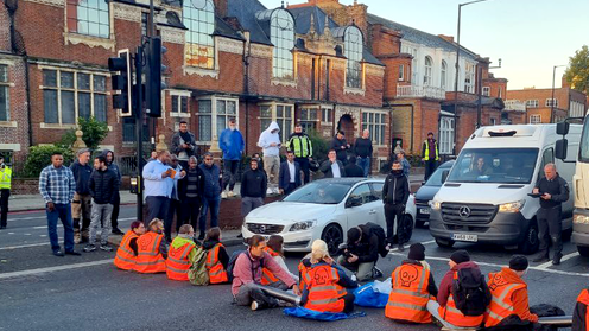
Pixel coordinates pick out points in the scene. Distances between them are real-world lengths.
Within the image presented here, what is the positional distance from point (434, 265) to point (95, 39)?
2245cm

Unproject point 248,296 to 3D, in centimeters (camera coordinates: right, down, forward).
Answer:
(-62, 177, 822)

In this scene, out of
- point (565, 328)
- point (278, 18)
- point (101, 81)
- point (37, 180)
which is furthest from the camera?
point (278, 18)

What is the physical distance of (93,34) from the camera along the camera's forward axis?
28.6 metres

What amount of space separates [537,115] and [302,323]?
76.1 metres

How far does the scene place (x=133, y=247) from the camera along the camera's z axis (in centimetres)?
1067

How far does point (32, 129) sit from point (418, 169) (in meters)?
25.7

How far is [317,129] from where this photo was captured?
39.9 m

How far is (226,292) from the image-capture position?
913 cm

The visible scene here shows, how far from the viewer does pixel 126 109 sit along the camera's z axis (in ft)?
39.4

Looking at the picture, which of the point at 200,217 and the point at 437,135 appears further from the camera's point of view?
the point at 437,135

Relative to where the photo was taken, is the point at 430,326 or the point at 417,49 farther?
the point at 417,49

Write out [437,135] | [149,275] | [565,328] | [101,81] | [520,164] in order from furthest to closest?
[437,135] > [101,81] > [520,164] > [149,275] > [565,328]

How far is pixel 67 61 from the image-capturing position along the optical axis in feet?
90.0

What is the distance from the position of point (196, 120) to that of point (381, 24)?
2277cm

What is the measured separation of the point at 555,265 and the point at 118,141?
76.1ft

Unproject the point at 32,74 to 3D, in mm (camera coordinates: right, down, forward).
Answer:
(-11154, -3892, 26367)

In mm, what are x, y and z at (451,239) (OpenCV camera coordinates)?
(3158, 1477, 12056)

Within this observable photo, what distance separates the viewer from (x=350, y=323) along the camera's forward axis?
24.8 feet

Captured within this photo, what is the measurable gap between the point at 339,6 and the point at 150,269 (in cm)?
4076

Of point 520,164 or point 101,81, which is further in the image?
point 101,81

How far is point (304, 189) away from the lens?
13.2 m

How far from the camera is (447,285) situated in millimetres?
7038
